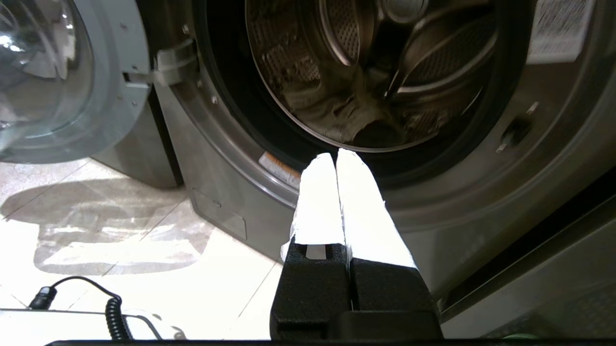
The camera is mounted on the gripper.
In terms of distance from the camera, by what margin does point <106, 202> exceed point <526, 257>? 0.408 m
